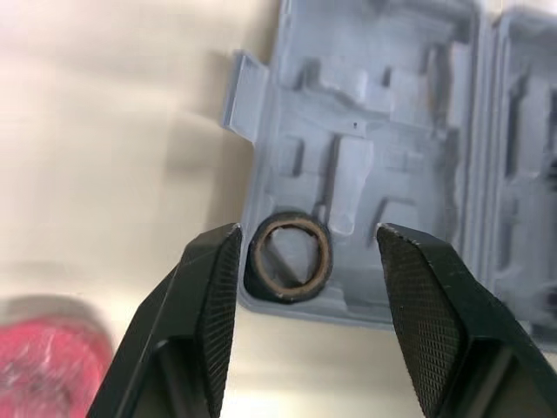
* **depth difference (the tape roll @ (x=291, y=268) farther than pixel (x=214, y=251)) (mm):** 96
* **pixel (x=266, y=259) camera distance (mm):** 171
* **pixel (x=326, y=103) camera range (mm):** 189
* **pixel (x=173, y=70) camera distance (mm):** 184
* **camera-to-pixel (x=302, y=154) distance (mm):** 184
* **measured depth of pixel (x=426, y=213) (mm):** 192
